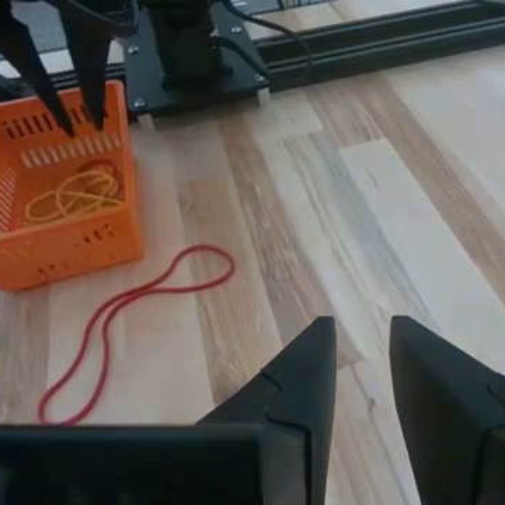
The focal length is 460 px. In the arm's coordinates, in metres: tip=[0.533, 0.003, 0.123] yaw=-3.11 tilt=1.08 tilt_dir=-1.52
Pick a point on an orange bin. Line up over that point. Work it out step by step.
Orange bin: pixel (17, 156)
Going straight down, the gripper lands at: (352, 488)
Error right in the image: about -0.252 m
Error up in the image: about 0.233 m
Image right, in the arm's axes = (cos(yaw), sin(yaw)) = (cos(-3.11), sin(-3.11)) = (-1.000, -0.032)
Image up, in the arm's axes = (-sin(yaw), cos(yaw)) = (0.032, -1.000)
Move = error right * image right + error up * image up = -0.252 * (-1.000, -0.032) + 0.233 * (0.032, -1.000) = (0.259, -0.225) m
Goal = tip + move = (0.533, 0.003) + (0.259, -0.225) = (0.792, -0.222) m
Length of the move = sqrt(0.259^2 + (-0.225)^2) = 0.343 m
Already lined up (within 0.02 m)? 0.343 >= 0.02, so no
